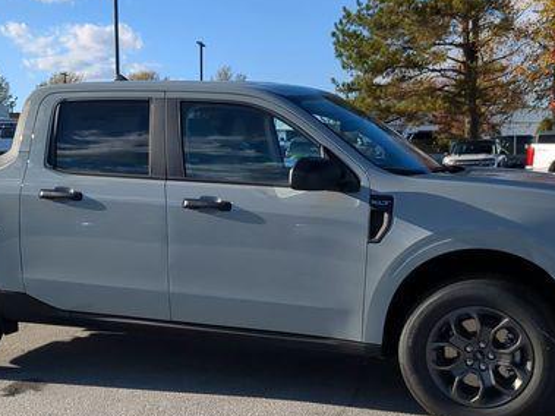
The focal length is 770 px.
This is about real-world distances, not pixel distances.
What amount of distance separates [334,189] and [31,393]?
229cm

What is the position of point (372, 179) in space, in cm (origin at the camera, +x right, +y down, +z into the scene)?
(51, -15, 418)

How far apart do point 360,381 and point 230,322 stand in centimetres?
109

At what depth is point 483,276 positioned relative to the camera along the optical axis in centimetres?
413

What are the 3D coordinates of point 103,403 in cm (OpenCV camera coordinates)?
(-104, 117, 452)

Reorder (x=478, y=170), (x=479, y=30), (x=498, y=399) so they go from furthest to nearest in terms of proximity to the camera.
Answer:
1. (x=479, y=30)
2. (x=478, y=170)
3. (x=498, y=399)

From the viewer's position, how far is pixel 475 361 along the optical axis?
4.11 m

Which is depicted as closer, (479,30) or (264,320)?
(264,320)

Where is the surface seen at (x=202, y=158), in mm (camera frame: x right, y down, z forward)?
(-440, -287, 4532)

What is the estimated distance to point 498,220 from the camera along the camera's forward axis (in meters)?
3.98

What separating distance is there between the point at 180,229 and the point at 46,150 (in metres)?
1.09

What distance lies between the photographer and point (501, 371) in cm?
407

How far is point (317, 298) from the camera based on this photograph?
425 cm

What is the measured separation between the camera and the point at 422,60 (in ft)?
104

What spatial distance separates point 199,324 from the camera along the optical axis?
452 cm

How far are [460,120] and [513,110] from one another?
2914 mm

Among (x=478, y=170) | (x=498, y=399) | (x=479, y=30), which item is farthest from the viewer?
(x=479, y=30)

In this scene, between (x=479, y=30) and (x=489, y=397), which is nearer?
(x=489, y=397)

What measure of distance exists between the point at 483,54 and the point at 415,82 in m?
2.90

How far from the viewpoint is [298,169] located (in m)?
4.05

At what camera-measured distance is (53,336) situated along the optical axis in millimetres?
6109

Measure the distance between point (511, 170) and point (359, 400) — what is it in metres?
1.71
